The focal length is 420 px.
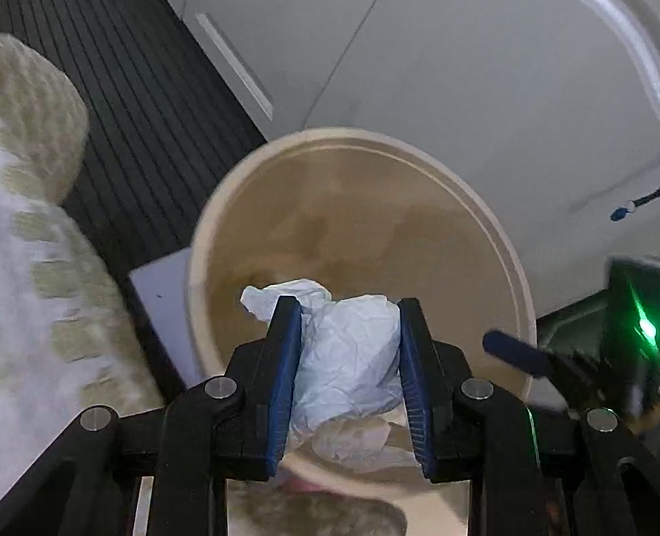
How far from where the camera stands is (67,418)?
120 millimetres

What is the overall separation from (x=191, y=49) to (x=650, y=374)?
977 millimetres

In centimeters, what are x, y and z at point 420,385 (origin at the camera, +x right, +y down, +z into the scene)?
(1.9, 2.6, 8.7)

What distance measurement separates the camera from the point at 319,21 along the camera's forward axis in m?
0.51

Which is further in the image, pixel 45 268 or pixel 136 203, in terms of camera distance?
pixel 136 203

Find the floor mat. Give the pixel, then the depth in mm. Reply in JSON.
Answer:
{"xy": [129, 94], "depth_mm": 732}

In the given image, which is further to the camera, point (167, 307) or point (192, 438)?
point (167, 307)

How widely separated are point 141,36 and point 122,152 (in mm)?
328

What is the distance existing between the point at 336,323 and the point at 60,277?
110 millimetres

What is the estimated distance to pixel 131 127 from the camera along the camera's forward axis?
714 mm

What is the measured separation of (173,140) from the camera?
0.74m

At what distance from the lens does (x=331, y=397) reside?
107 millimetres

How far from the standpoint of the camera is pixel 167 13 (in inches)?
32.59

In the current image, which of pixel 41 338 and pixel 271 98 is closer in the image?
pixel 41 338

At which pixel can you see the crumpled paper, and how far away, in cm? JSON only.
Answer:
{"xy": [346, 359], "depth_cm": 11.2}

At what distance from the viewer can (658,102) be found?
264mm

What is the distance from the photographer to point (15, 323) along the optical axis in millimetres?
122

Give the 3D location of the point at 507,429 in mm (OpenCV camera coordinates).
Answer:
(32, 31, 68)

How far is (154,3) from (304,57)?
1.916 feet
